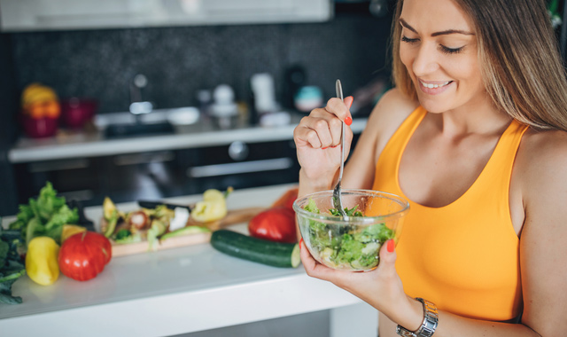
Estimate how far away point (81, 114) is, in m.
2.88
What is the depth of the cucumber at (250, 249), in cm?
122.8
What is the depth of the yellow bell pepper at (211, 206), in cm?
144.7
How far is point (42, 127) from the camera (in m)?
2.67
